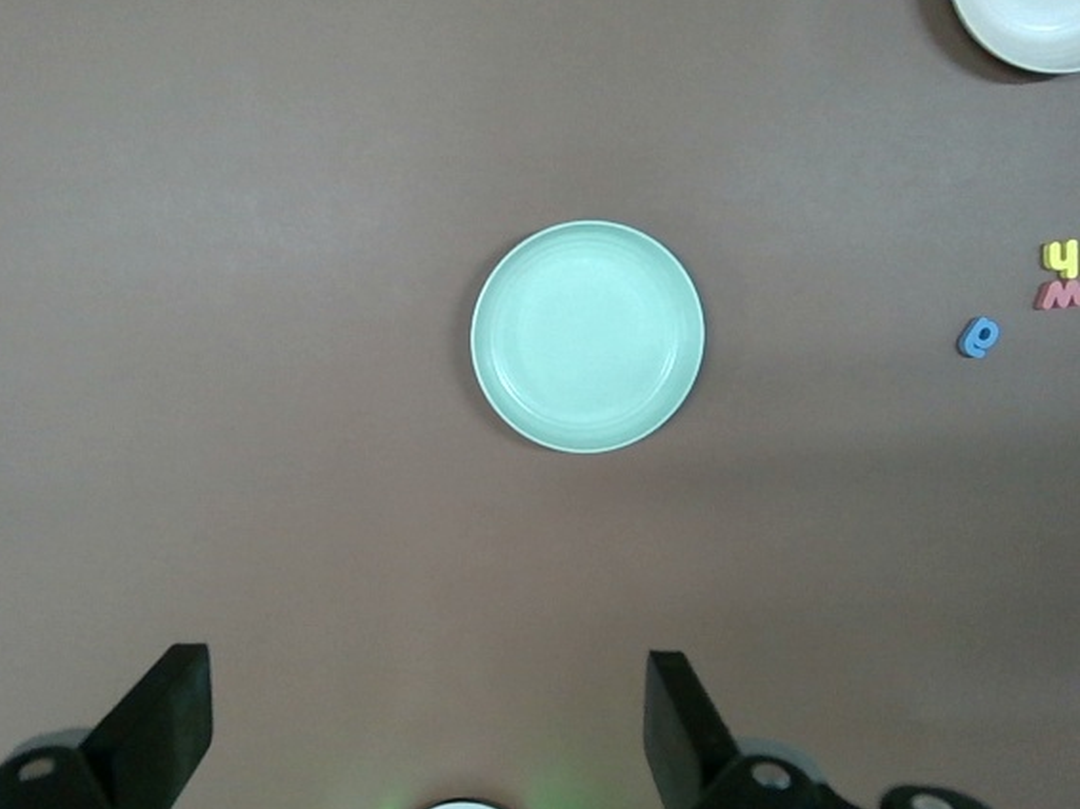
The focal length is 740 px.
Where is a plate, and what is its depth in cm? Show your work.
Pixel: (587, 328)
Edges: (471, 336), (703, 336)
Size in the image = 703 - 471 = 232 px
Actual size ≈ 20.0 cm
Distance = focal length * actual size / size in the image = 740 * 20.0 / 232 = 63.8 cm
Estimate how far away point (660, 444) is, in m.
0.675
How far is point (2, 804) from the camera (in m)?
0.097
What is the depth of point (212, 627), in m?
0.710
